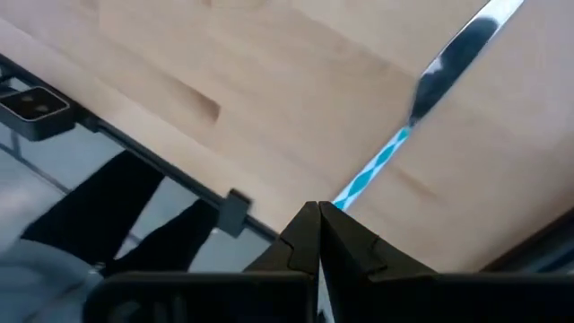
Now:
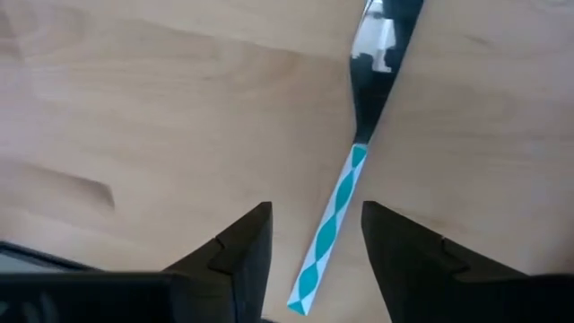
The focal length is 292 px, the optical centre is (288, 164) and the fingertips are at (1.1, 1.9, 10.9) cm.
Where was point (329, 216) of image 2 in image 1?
[368, 169]
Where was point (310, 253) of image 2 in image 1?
[345, 191]
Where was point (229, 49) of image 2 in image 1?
[350, 48]
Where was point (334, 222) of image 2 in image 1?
[369, 174]
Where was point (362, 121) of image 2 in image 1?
[413, 114]
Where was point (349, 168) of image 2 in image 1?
[394, 141]
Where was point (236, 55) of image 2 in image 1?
[352, 53]
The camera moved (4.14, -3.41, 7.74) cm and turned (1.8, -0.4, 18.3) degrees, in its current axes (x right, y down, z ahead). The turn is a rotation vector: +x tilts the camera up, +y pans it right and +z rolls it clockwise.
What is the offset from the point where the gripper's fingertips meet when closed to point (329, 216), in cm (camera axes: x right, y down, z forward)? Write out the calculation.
In image 1: (368, 169)
Lens distortion: small
Without the rotation = (368, 169) rotated by (-1.8, 0.4, -18.3) degrees = (369, 152)
Disparity in y = 152 - 216 = -64 px
Pixels from centre = 152 - 164 = -12 px
Depth = (focal length * move down - pixels from centre * move ahead) / disparity = (292 * (-3.41) - (-12) * 7.74) / (-64) = (-995.72 - (-92.88)) / (-64) = -902.84 / (-64) = 14.1 cm
Right of the camera = (x - centre x) * depth / focal length = (329 - 288) * 14.1 / 292 = 2.0 cm
Down from the camera = (y - centre y) * depth / focal length = (216 - 164) * 14.1 / 292 = 2.5 cm
From the fingertips = (right, down, depth) - fingertips = (2.0, 2.5, 14.1) - (1.1, 1.9, 10.9) = (0.9, 0.6, 3.2) cm
Is that point where the fingertips would close? no
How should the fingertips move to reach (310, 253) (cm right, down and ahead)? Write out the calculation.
In image 1: (345, 191)
Lens distortion: small
Without the rotation = (345, 191) rotated by (-1.8, 0.4, -18.3) degrees = (354, 180)
Disparity in y = 180 - 253 = -73 px
Pixels from centre = 180 - 164 = 16 px
Depth = (focal length * move down - pixels from centre * move ahead) / disparity = (292 * (-3.41) - 16 * 7.74) / (-73) = (-995.72 - 123.84) / (-73) = -1119.56 / (-73) = 15.3 cm
Right of the camera = (x - centre x) * depth / focal length = (310 - 288) * 15.3 / 292 = 1.2 cm
Down from the camera = (y - centre y) * depth / focal length = (253 - 164) * 15.3 / 292 = 4.7 cm
From the fingertips = (right, down, depth) - fingertips = (1.2, 4.7, 15.3) - (1.1, 1.9, 10.9) = (0.1, 2.8, 4.4) cm
Is that point where the fingertips would close? no
